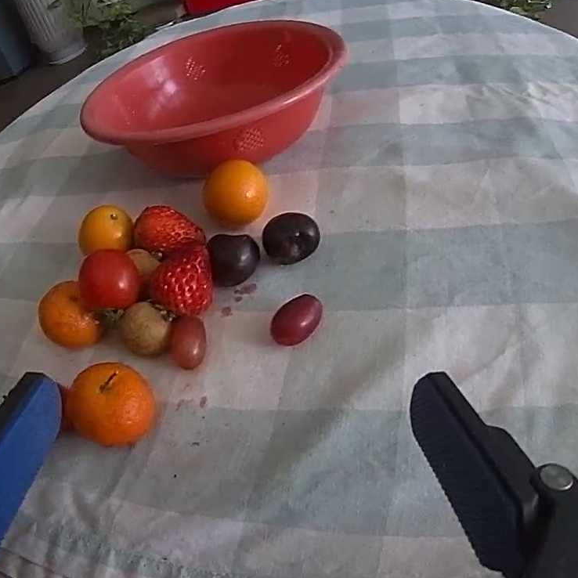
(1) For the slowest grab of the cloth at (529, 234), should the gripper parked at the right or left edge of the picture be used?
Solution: left
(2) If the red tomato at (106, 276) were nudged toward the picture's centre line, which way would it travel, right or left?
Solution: right
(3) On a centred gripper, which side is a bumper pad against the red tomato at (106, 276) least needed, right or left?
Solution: right
